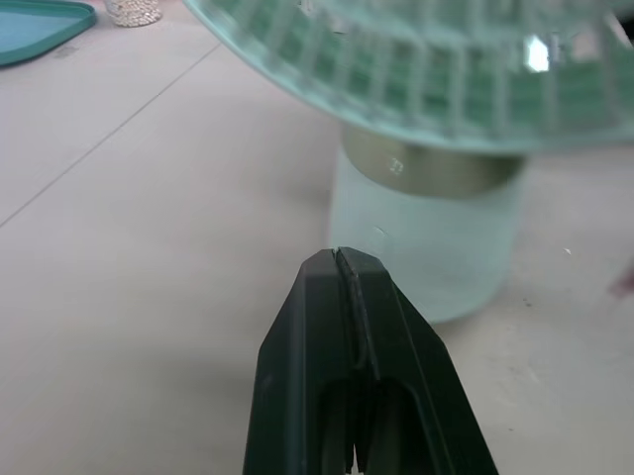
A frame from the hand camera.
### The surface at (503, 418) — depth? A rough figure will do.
Roughly 14 cm

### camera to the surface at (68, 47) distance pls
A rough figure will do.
Roughly 40 cm

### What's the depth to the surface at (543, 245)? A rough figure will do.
Roughly 19 cm

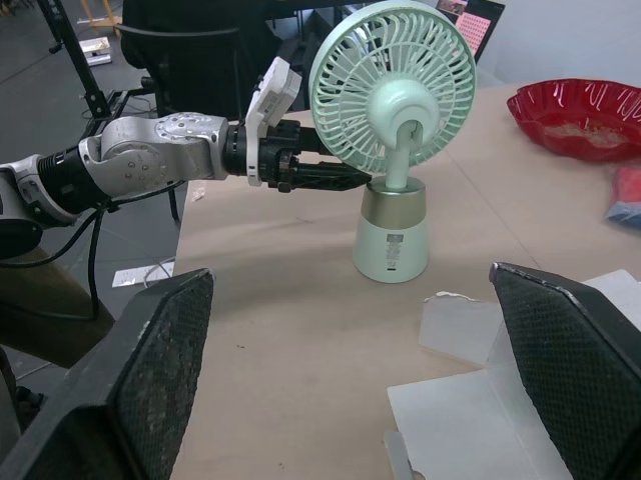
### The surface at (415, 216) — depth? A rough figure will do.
Roughly 36 cm

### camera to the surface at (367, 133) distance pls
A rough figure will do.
Roughly 33 cm

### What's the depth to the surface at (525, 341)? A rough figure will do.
Roughly 9 cm

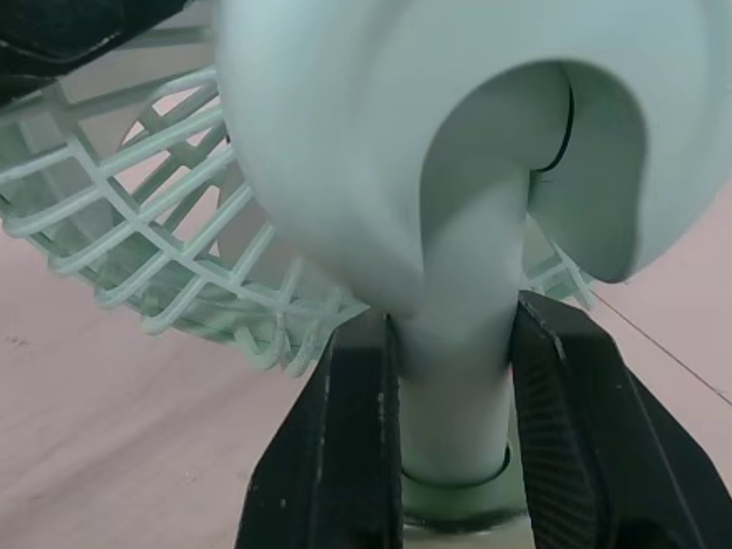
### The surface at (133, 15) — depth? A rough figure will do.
Roughly 7 cm

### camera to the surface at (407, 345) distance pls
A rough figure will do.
Roughly 8 cm

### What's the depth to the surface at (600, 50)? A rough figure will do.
Roughly 6 cm

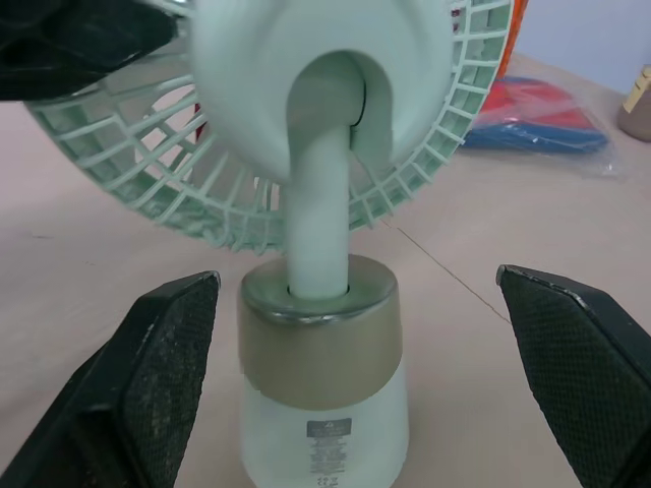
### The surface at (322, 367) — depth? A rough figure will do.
Roughly 12 cm

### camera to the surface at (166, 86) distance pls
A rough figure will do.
Roughly 9 cm

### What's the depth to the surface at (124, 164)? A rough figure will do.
Roughly 9 cm

